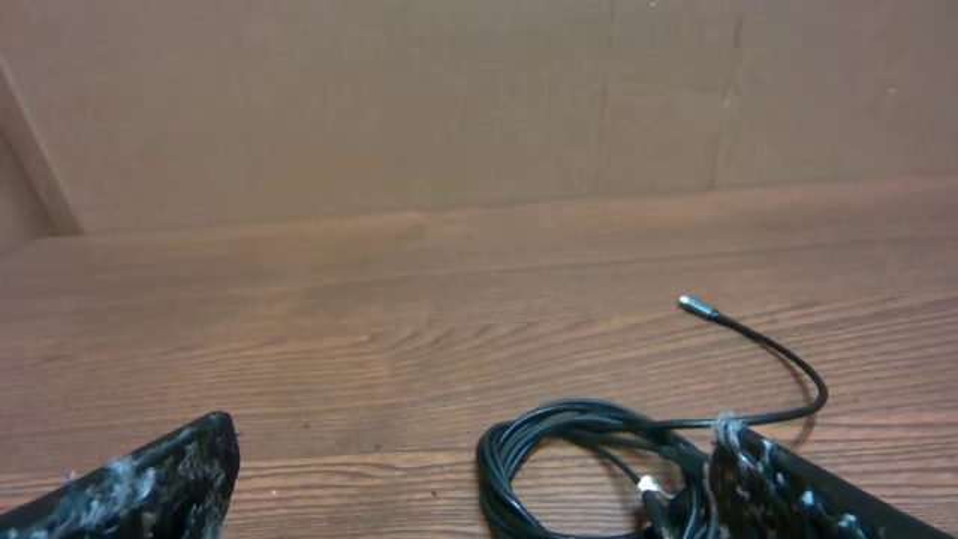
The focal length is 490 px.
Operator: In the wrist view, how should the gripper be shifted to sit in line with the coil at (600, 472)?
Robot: Right by 2.7 in and down by 6.0 in.
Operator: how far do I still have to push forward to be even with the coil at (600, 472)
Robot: 5.0 in.
